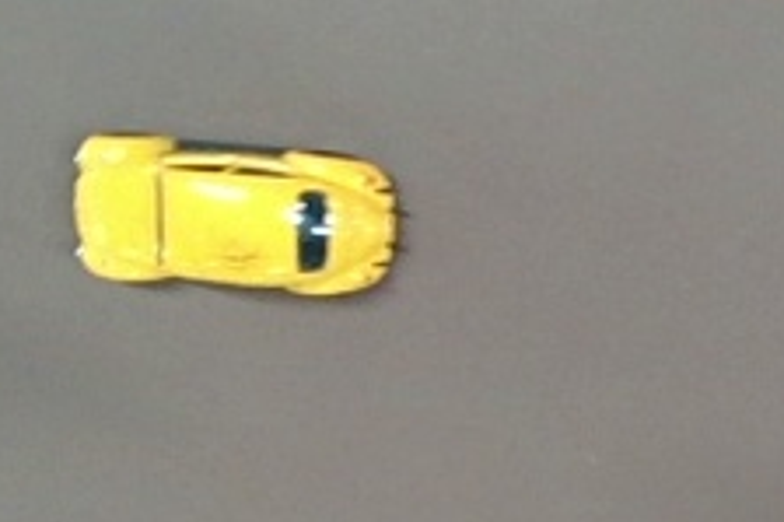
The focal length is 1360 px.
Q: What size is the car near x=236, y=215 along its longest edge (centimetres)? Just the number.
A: 10.3
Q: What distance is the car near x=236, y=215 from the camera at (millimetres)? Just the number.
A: 423
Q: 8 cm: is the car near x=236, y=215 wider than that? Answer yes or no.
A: no
